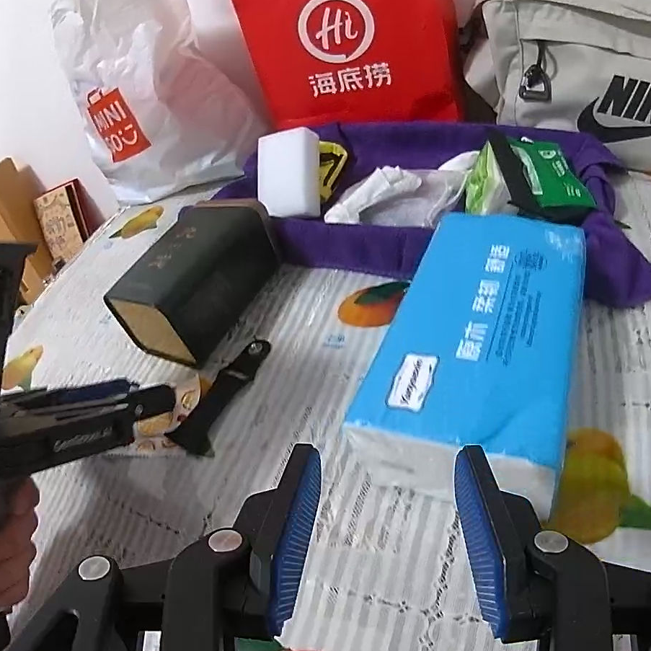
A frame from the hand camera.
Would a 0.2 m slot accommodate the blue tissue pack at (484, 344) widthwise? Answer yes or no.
Yes

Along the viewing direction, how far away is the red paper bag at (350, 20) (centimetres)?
37.5 cm

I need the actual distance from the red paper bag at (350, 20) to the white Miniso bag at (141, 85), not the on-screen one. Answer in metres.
0.240 m

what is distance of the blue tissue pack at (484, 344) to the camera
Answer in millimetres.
183 mm

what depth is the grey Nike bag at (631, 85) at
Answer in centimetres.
31.7 cm

